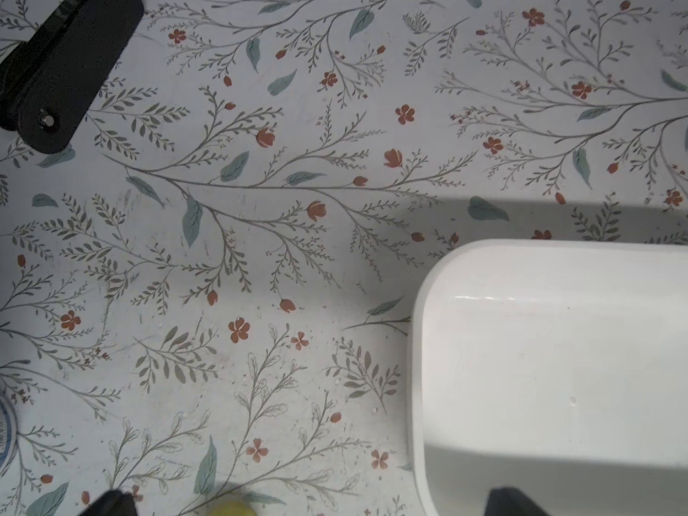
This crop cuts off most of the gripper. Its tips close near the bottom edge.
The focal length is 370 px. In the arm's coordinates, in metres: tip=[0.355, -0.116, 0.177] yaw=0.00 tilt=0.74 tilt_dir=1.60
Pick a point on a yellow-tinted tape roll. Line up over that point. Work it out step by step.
Yellow-tinted tape roll: at (235, 510)
Going straight down, the gripper lands at: (312, 444)
Error right in the image ≈ -0.050 m
Error up in the image ≈ -0.037 m
Image right, in the arm's axes = (cos(yaw), sin(yaw)) = (cos(0.00), sin(0.00)) = (1.000, 0.000)
Image up, in the arm's axes = (-sin(yaw), cos(yaw)) = (0.000, 1.000)
Move = error right × image right + error up × image up = -0.050 × (1.000, 0.000) + (-0.037) × (0.000, 1.000) = (-0.050, -0.037) m
New position = tip + move = (0.355, -0.116) + (-0.050, -0.037) = (0.305, -0.153) m
Length of the move = √((-0.050)² + (-0.037)²) = 0.062 m
Lined up already (within 0.02 m)? 0.062 ≥ 0.02, so no
